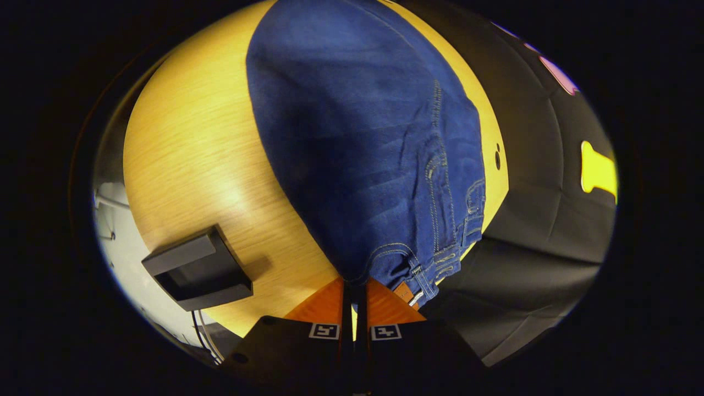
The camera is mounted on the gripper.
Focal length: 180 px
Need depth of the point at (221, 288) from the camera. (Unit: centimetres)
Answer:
7.5 centimetres
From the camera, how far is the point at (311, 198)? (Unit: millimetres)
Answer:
102 millimetres
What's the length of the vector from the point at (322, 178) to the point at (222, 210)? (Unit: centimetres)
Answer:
6.8 centimetres
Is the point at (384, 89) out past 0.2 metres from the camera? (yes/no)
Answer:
No
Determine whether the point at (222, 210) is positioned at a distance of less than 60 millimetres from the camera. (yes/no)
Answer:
No
